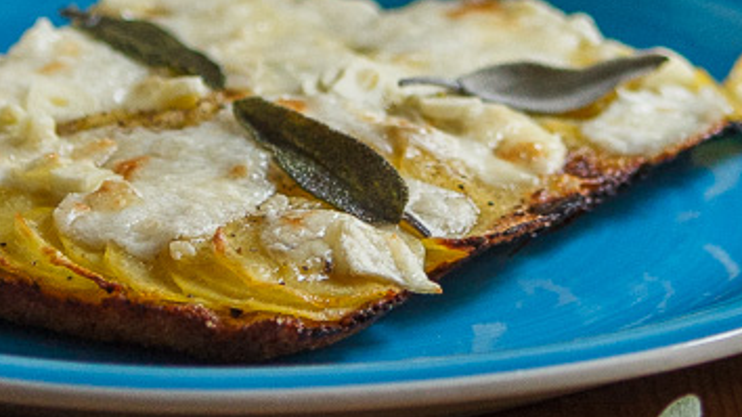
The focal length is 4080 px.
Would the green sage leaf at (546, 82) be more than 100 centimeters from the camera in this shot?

nope

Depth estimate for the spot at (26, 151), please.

69.8 centimeters

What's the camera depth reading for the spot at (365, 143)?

69.5 centimeters

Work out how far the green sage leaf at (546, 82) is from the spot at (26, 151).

9.3 centimeters

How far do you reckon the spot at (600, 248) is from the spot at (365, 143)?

4.9 centimeters

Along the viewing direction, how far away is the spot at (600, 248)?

71.3 centimeters

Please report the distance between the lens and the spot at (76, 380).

64.7 centimeters

